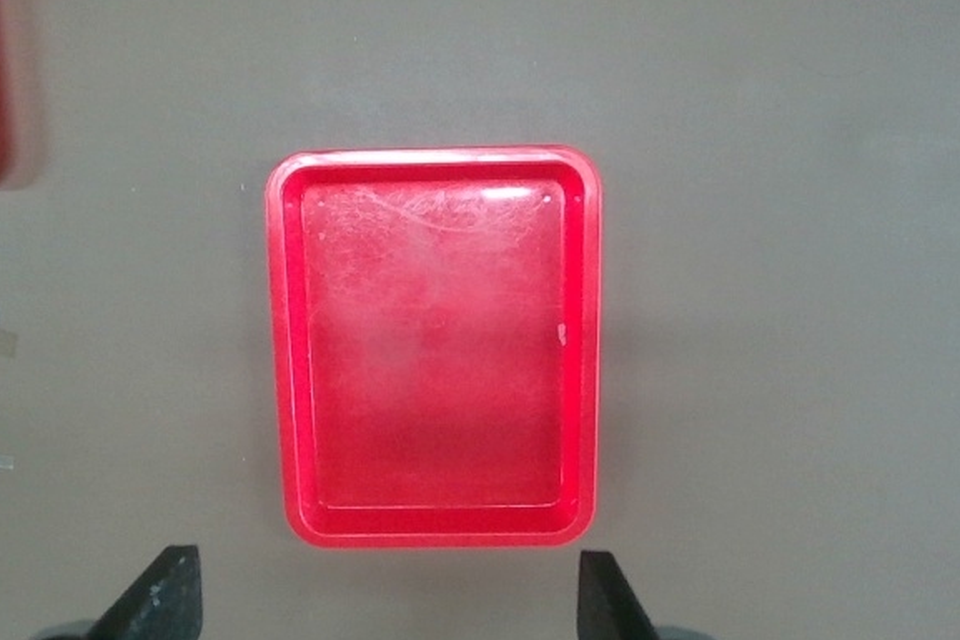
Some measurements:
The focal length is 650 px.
the red tray at <436, 273> broader than 20 centimetres
(yes/no)
Yes.
What's the distance to the red tray at <436, 273> from the camera position?
It's 54.4 centimetres away.
